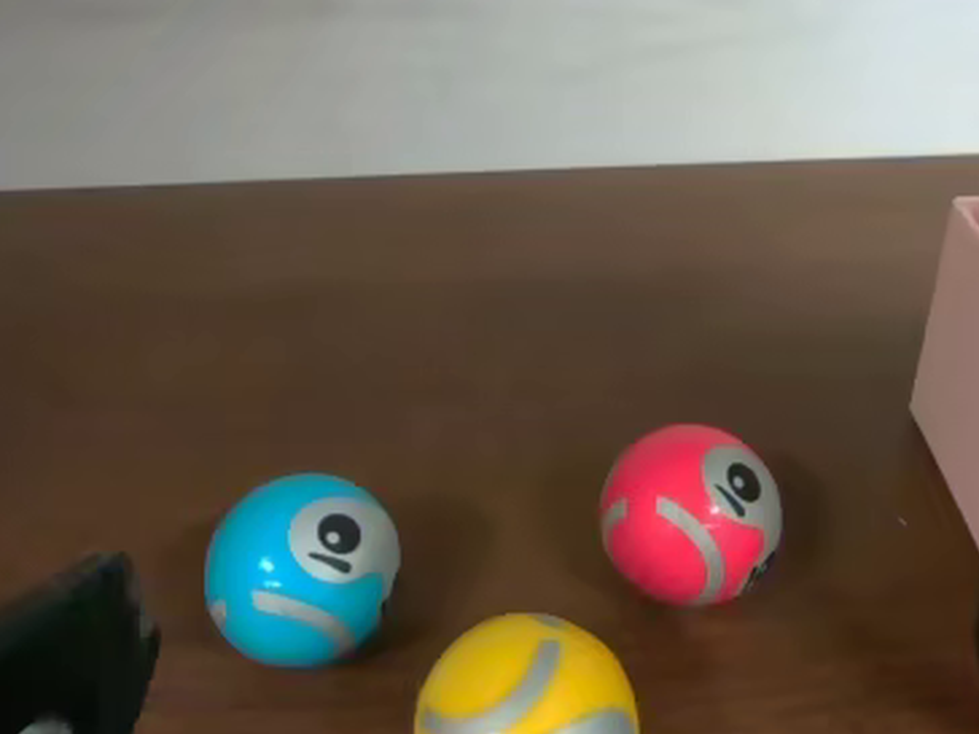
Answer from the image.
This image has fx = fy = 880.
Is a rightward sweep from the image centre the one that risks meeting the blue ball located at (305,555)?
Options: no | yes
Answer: no
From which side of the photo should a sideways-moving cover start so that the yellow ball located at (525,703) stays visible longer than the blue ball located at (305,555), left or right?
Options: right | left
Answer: left
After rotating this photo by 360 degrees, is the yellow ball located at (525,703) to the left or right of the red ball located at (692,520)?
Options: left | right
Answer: left
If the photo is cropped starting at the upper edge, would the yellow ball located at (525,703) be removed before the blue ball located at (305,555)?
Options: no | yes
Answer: no
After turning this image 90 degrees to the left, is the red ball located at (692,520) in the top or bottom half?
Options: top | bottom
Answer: top
